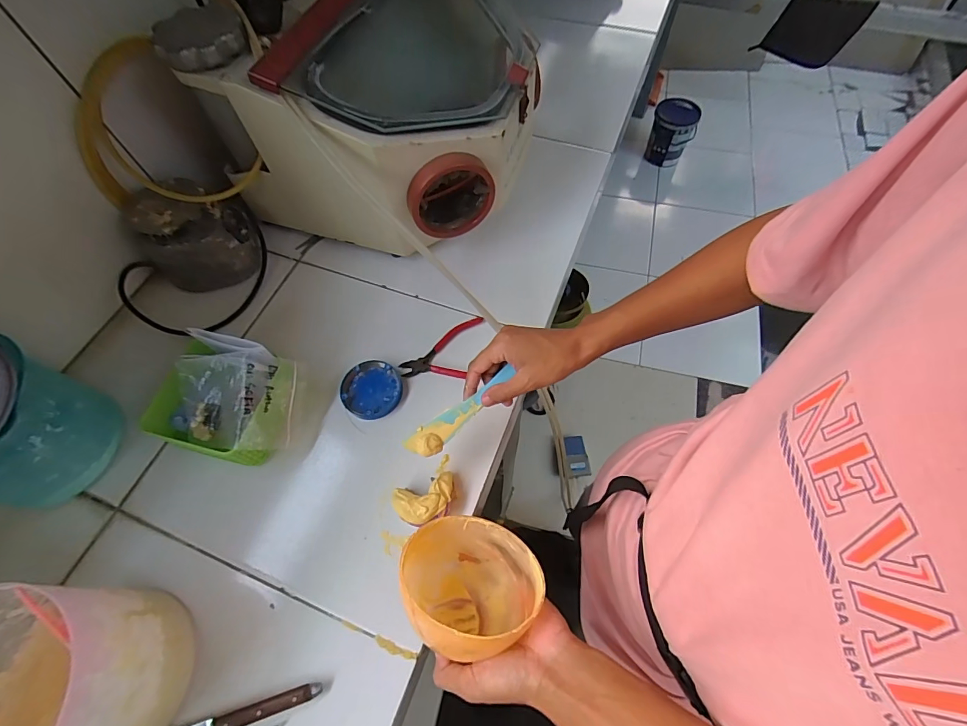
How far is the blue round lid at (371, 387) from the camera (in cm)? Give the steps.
Endpoints: (339, 390), (403, 390)
Real span ~ 8.5 cm
Span in pixels = 403 - 339 = 64 px
Focal length ~ 430 px
Depth = focal length * real span / span in pixels = 430 * 8.5 / 64 = 57.1 cm
